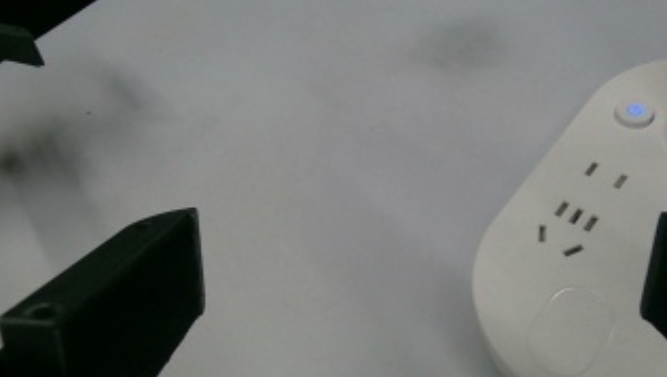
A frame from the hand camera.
> Depth to the spot at pixel (x=102, y=104), please. Roughly is fine.
410 mm
> Camera-wise, the spot at pixel (x=534, y=255) or the spot at pixel (x=623, y=24), which is closer?
the spot at pixel (x=534, y=255)
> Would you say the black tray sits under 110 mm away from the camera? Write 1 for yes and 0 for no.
not in the image
> What is the depth separation between the lit blue button located at (x=636, y=113) and the spot at pixel (x=604, y=68), the farther of the two? Roughly is fine.
57 mm
